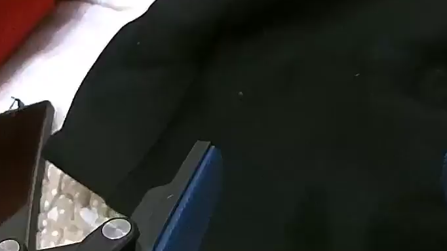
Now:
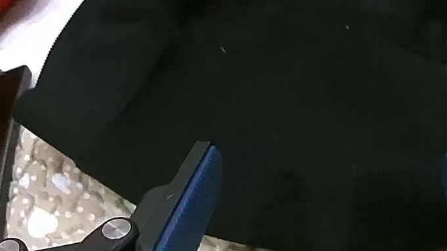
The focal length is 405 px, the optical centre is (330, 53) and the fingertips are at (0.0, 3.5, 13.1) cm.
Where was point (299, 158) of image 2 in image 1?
[312, 197]
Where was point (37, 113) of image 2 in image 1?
[64, 150]
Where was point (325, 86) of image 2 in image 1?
[336, 130]
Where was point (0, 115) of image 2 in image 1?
[23, 148]
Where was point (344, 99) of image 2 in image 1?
[353, 142]
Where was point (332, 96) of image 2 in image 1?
[343, 140]
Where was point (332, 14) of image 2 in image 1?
[342, 60]
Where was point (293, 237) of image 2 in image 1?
out of view
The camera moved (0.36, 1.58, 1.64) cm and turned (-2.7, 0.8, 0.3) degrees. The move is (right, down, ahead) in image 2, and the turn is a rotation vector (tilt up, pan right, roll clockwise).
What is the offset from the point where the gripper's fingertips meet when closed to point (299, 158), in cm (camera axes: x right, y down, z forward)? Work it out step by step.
Same point in image 1: (312, 197)
Lens distortion: too large to triangulate
Estimated depth: about 17.8 cm
Right of the camera = (x - centre x) * depth / focal length = (299 - 330) * 17.8 / 405 = -1.4 cm
Down from the camera = (y - centre y) * depth / focal length = (158 - 53) * 17.8 / 405 = 4.6 cm
From the fingertips = (right, down, depth) - fingertips = (-1.4, 4.6, 17.8) - (0.0, 3.5, 13.1) = (-1.4, 1.1, 4.7) cm
If I closed now, would that point be between the fingertips? no
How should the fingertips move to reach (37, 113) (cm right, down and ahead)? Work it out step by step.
Same point in image 1: (64, 150)
Lens distortion: too large to triangulate
Estimated depth: about 16.7 cm
Right of the camera: about -15.1 cm
Down from the camera: about 3.1 cm
From the fingertips = (right, down, depth) - fingertips = (-15.1, 3.1, 16.7) - (0.0, 3.5, 13.1) = (-15.1, -0.4, 3.6) cm
If I closed now, would that point be between the fingertips? no
